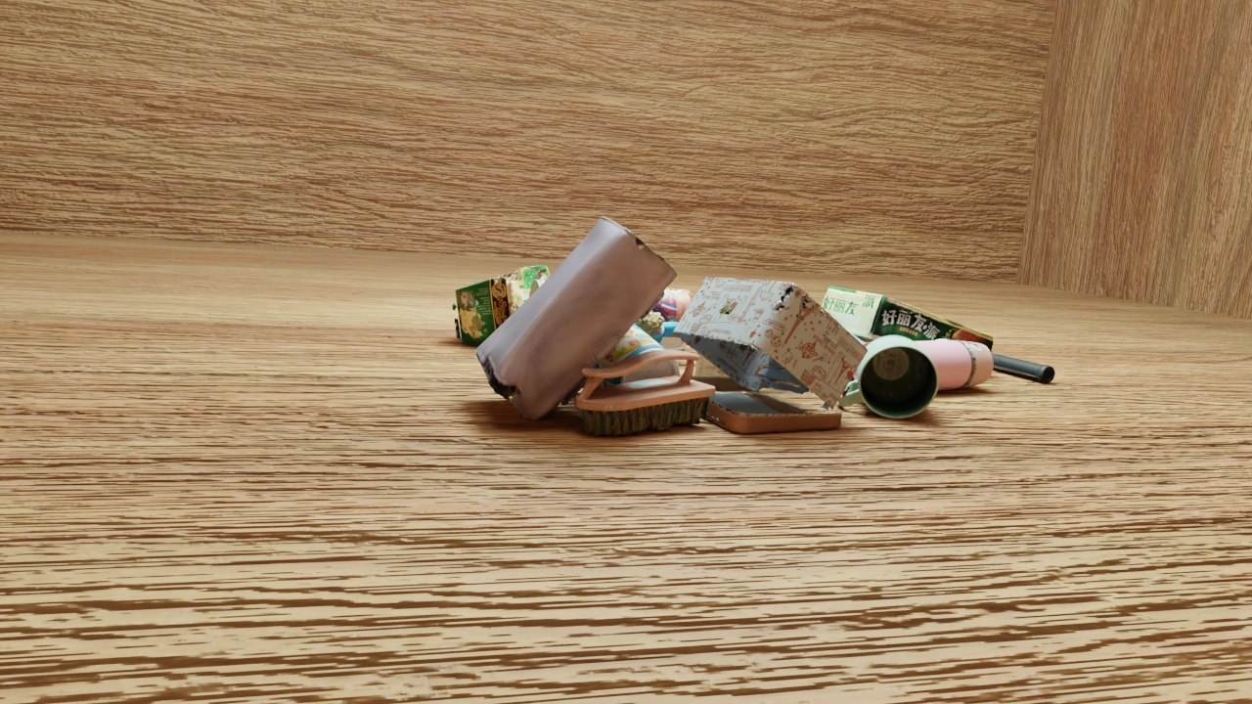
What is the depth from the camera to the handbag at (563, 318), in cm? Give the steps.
Edges: (645, 245), (502, 396)
Real size across the view ≈ 20.4 cm
Size in pixels = √((645 - 502)² + (396 - 245)²) = 208 px
Focal length ≈ 900 px
Distance from the camera = focal length × real size / size in pixels = 900 × 20.4 / 208 = 88.3 cm
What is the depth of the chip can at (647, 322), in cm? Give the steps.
Edges: (528, 293), (687, 306)
Real size across the view ≈ 21.4 cm
Size in pixels = √((687 - 528)² + (306 - 293)²) = 160 px
Distance from the camera = focal length × real size / size in pixels = 900 × 21.4 / 160 = 120.4 cm
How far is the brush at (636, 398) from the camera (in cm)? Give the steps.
Edges: (579, 412), (714, 387)
Real size across the view ≈ 13.2 cm
Size in pixels = √((714 - 579)² + (412 - 387)²) = 137 px
Distance from the camera = focal length × real size / size in pixels = 900 × 13.2 / 137 = 86.7 cm
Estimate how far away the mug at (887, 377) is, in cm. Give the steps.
Edges: (845, 388), (937, 388)
Real size across the view ≈ 10.6 cm
Size in pixels = 937 - 845 = 92 px
Distance from the camera = focal length × real size / size in pixels = 900 × 10.6 / 92 = 103.7 cm
